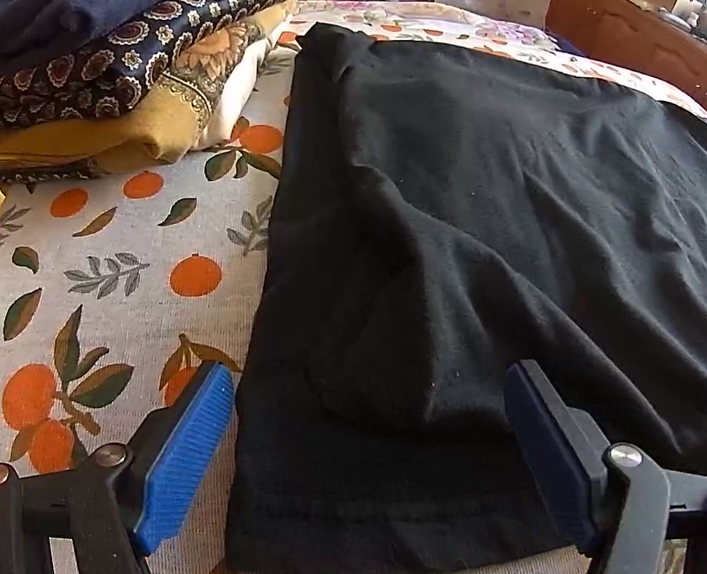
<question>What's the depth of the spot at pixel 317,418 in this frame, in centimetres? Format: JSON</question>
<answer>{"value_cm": 12.0}</answer>
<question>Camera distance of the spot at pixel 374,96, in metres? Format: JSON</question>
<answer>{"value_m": 0.217}</answer>
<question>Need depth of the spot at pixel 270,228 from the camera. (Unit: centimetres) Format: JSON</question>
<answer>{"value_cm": 16.9}</answer>
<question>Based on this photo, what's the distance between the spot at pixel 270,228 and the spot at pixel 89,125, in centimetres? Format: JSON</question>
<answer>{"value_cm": 8.8}</answer>
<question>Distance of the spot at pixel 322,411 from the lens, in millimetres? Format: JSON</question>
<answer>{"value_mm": 121}</answer>
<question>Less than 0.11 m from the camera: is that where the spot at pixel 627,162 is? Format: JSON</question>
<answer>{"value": false}</answer>
